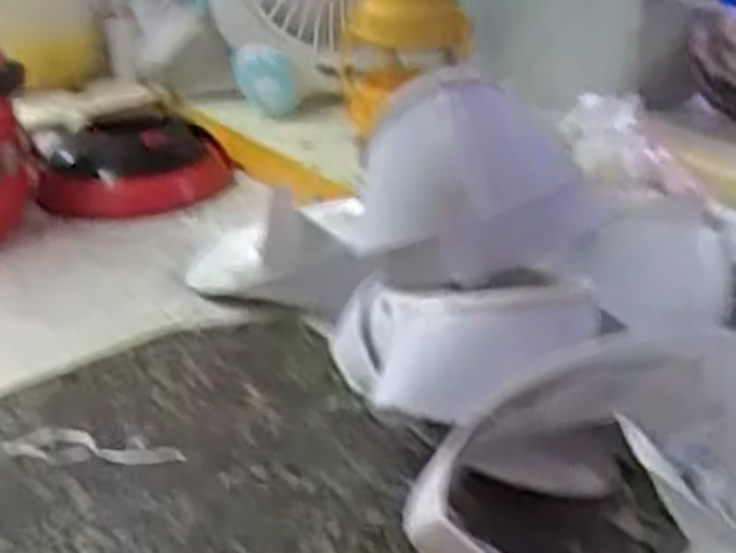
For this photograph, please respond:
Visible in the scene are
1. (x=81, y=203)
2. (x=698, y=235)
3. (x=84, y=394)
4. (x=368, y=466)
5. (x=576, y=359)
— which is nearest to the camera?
(x=576, y=359)

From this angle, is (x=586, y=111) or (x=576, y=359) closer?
(x=576, y=359)

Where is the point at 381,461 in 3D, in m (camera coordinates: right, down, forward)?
(0.007, 0.092, 0.523)

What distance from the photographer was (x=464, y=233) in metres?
0.453

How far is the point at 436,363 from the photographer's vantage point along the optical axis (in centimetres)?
45.3

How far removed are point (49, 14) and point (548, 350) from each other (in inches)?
29.32

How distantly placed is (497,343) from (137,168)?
0.473 meters

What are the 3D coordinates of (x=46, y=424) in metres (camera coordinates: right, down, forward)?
(-0.170, 0.078, 0.543)

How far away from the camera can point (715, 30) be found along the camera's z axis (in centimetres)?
88.8

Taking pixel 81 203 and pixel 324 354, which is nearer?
pixel 324 354

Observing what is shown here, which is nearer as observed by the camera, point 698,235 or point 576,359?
point 576,359

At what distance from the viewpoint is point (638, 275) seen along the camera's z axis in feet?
1.565

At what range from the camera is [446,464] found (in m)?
0.412

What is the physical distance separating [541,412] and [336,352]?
209mm

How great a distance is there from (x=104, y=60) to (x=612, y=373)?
729mm

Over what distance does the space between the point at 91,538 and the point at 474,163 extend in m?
0.240

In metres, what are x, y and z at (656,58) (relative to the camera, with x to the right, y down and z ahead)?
(0.249, -0.188, 0.940)

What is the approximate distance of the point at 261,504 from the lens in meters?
0.496

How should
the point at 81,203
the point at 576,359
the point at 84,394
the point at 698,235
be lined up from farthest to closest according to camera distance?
the point at 81,203
the point at 84,394
the point at 698,235
the point at 576,359

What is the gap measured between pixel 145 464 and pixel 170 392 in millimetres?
61

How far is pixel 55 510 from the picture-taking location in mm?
490

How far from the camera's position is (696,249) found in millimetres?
470

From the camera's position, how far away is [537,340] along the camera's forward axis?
0.433m
